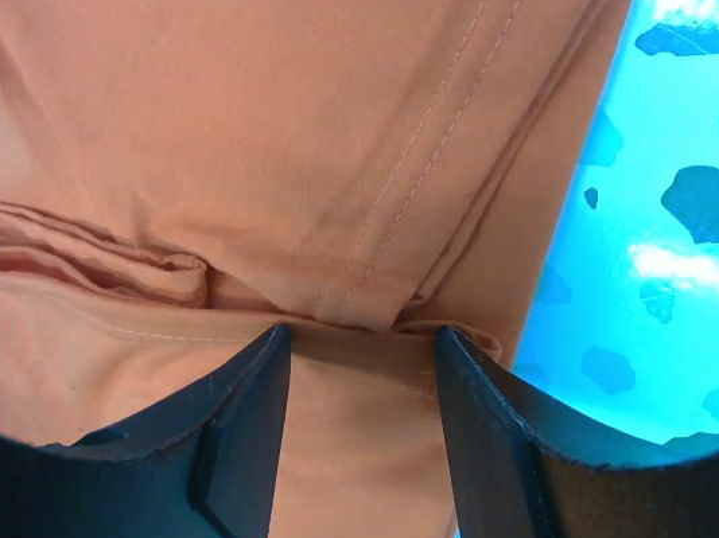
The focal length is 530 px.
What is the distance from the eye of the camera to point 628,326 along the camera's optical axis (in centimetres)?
13.5

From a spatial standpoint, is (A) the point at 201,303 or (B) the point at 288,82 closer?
(B) the point at 288,82

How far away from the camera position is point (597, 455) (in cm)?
6.1

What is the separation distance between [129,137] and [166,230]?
0.029 meters

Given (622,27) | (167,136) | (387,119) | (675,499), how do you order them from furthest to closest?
(167,136)
(387,119)
(622,27)
(675,499)

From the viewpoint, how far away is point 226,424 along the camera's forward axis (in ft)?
0.270

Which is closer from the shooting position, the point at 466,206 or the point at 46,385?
the point at 466,206

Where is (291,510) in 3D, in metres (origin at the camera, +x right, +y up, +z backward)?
(-0.026, -0.093, -0.203)

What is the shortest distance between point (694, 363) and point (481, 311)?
5.5 cm

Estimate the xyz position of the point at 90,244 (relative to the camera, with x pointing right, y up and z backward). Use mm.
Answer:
(-90, 8, -178)

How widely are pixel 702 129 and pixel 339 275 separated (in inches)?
3.69

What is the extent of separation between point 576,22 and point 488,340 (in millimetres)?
80

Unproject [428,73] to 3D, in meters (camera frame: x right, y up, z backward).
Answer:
(0.016, 0.046, -0.124)

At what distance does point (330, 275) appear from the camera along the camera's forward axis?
0.497 ft

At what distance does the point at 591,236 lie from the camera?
0.424 ft

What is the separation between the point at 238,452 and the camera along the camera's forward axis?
0.089 m

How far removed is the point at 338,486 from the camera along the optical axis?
18.8cm

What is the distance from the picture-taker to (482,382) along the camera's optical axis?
0.326ft

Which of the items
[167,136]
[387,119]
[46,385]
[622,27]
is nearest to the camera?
[622,27]

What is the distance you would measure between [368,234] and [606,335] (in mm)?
68

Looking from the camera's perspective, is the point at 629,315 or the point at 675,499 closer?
the point at 675,499

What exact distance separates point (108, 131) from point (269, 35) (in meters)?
0.062

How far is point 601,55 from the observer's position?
11.2 cm
